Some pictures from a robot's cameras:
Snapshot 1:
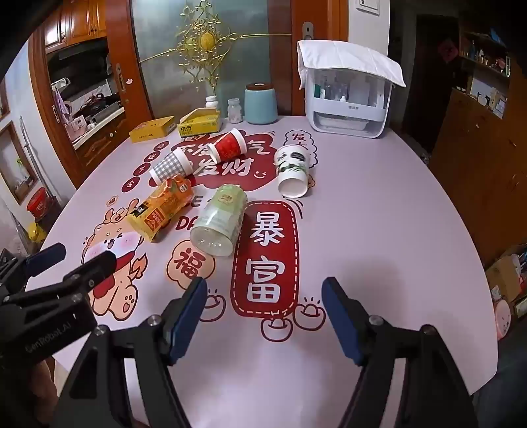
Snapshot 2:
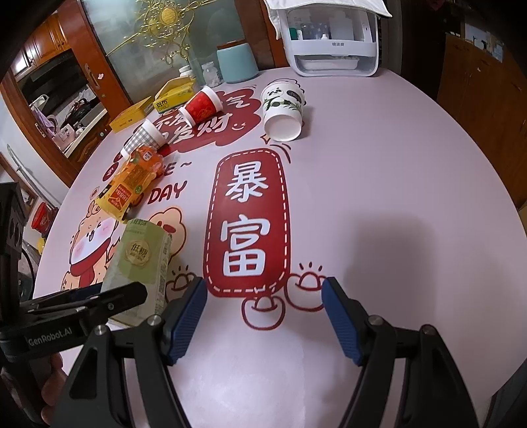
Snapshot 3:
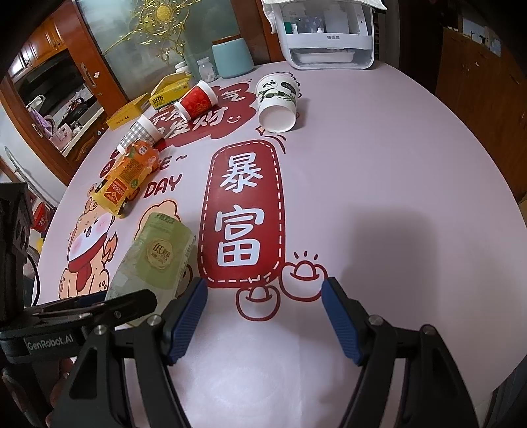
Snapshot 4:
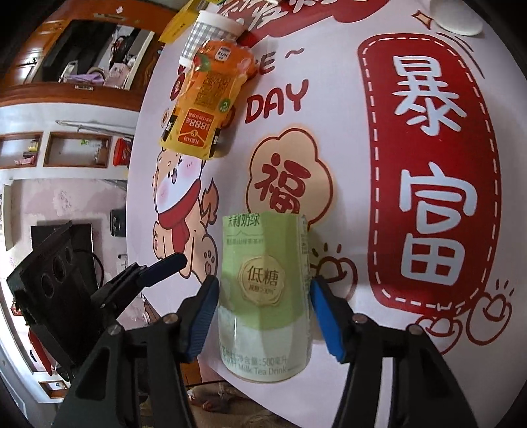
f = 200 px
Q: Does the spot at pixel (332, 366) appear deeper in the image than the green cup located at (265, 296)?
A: yes
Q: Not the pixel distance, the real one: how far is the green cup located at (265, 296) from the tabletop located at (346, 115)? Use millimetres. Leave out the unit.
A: 128
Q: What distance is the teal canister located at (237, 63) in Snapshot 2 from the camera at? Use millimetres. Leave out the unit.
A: 425
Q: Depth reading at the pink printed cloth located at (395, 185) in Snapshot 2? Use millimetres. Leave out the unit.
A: 207
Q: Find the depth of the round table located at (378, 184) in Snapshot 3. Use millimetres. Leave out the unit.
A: 201
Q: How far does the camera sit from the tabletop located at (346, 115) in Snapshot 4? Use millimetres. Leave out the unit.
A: 117
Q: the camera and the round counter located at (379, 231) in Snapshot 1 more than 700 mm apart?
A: no
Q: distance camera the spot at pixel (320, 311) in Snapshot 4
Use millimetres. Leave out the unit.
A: 96
